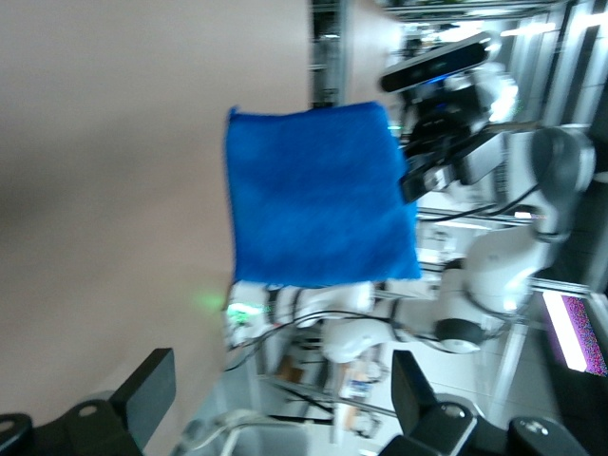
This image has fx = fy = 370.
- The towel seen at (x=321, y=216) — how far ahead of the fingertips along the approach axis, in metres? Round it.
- 0.22 m
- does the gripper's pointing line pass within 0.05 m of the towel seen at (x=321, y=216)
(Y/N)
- N
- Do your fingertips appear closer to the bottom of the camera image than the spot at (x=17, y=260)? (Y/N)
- Y
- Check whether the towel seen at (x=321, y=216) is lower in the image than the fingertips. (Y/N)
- N
